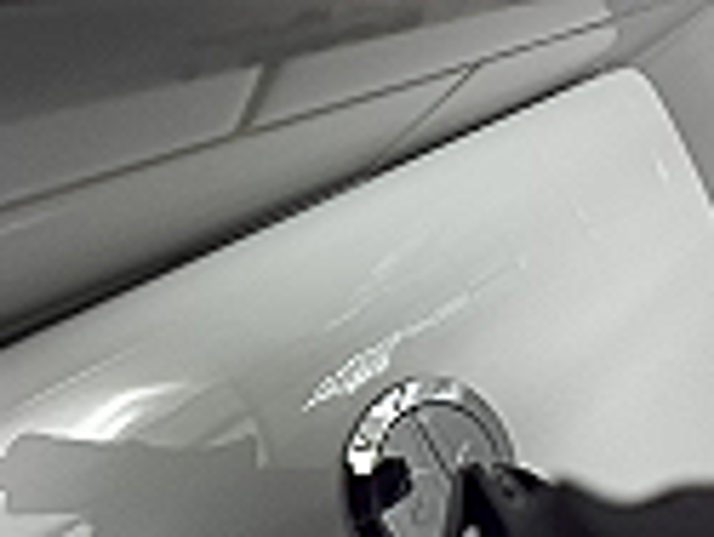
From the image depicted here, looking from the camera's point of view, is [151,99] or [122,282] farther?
[122,282]

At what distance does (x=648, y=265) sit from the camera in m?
0.220

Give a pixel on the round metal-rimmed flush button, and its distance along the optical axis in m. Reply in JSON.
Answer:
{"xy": [419, 431], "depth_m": 0.151}

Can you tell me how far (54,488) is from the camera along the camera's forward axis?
11.6 cm

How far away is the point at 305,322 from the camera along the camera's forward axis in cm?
15.0

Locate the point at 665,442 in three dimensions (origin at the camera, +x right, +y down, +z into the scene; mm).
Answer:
(121, 68, 191)

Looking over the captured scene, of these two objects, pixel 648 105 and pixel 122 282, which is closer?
pixel 122 282

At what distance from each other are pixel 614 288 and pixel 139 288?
0.177 metres

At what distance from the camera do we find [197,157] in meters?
0.101

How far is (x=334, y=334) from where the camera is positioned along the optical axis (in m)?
0.152

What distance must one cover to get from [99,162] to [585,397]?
0.171m

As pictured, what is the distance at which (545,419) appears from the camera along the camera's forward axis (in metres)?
0.172

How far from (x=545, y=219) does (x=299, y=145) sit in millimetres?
117

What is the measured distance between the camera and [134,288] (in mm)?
145

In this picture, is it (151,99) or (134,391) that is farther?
(134,391)

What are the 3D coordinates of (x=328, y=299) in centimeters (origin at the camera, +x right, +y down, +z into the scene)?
(-0.8, 1.0, 15.5)

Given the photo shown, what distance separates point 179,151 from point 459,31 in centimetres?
6.4

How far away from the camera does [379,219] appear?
172mm
